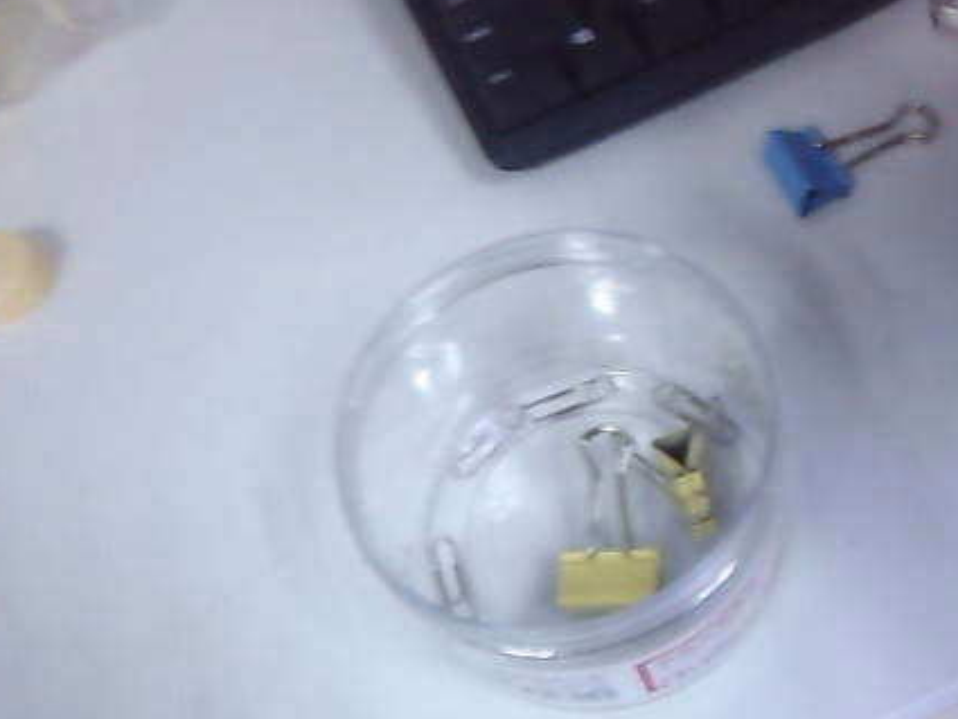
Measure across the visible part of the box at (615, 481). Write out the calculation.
Actual size ≈ 10.5 cm
Endpoints: (393, 314), (757, 587)
Size in pixels = √((757 − 393)² + (587 − 314)²) = 455 px
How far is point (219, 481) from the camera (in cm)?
31.2
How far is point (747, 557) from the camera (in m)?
0.218
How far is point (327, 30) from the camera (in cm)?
37.6
